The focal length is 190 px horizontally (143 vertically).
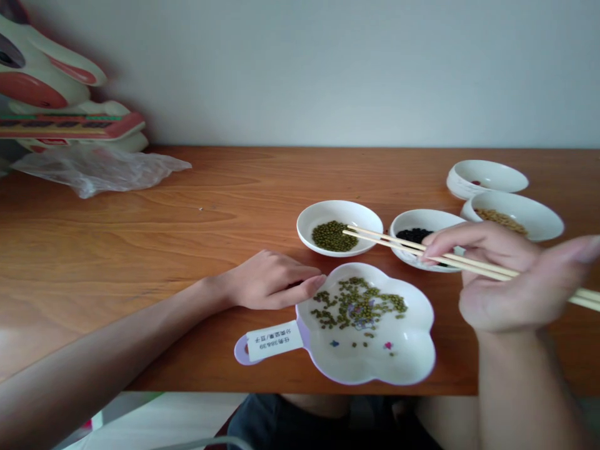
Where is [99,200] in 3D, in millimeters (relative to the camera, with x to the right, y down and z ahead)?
(-392, -63, 392)

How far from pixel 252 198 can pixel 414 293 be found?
12.88 inches

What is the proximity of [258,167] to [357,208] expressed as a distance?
282 mm

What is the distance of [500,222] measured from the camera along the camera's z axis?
302 mm

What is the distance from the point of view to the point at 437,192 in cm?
37.8

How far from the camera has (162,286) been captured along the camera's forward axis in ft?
0.88

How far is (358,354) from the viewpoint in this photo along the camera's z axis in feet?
0.66

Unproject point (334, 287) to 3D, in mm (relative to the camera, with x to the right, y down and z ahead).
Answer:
(45, 108, 251)

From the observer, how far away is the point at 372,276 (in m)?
0.24

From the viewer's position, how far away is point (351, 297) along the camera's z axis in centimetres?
24.3

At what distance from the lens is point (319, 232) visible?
1.005 feet

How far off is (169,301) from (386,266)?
0.28m

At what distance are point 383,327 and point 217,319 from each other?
193mm

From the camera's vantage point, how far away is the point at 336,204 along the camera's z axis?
0.29 m

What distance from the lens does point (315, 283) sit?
0.698 ft

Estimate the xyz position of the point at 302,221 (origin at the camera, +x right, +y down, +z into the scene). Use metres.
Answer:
(0.003, -0.007, 0.278)

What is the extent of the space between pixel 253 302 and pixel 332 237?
15.8 cm

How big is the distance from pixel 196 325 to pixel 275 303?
10.5 cm
